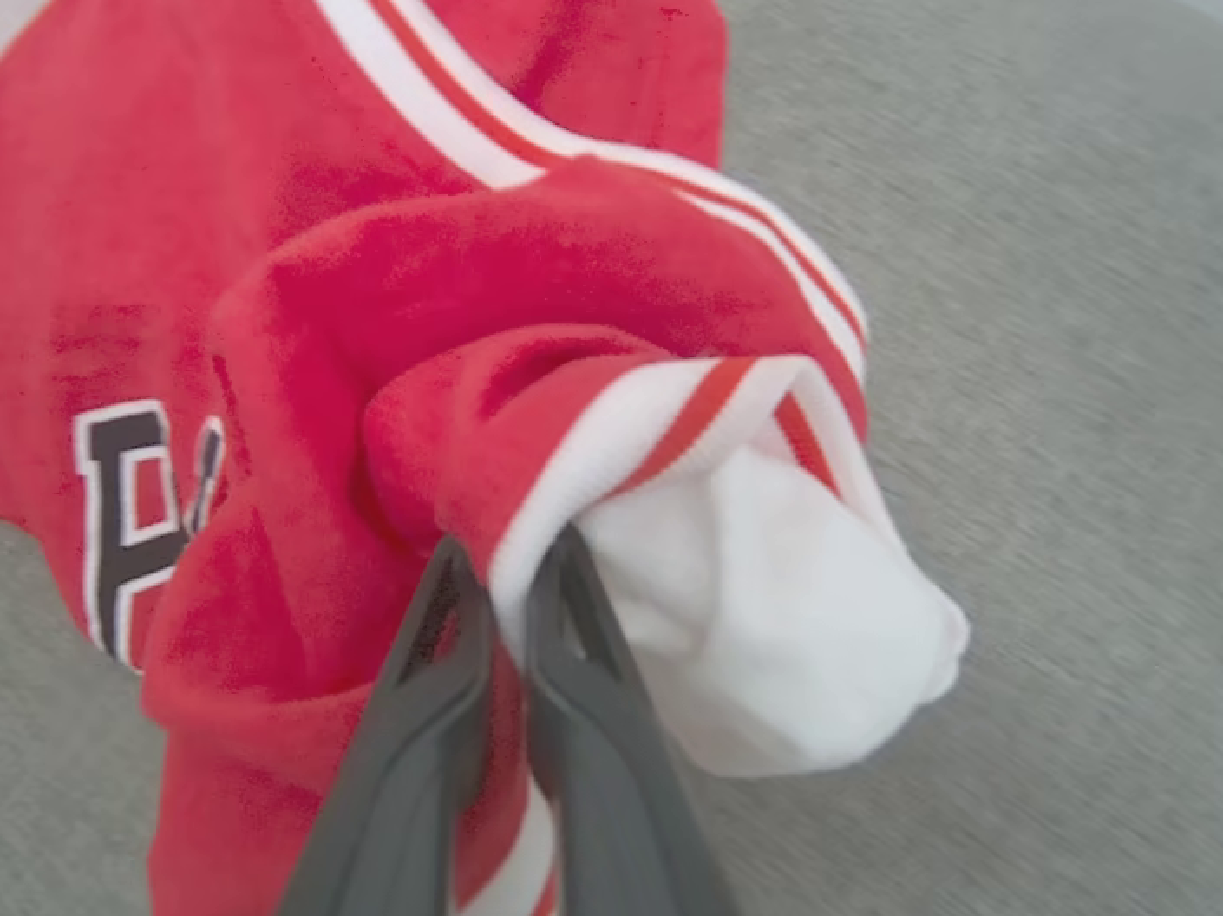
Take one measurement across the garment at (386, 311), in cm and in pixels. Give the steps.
True span ≈ 18.6 cm
Edge pixels: (42, 545), (718, 87)
Apparent span = sqrt((718 - 42)^2 + (545 - 87)^2) = 817 px
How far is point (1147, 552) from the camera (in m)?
0.18
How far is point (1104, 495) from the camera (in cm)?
18.7
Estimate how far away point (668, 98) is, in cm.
21.0
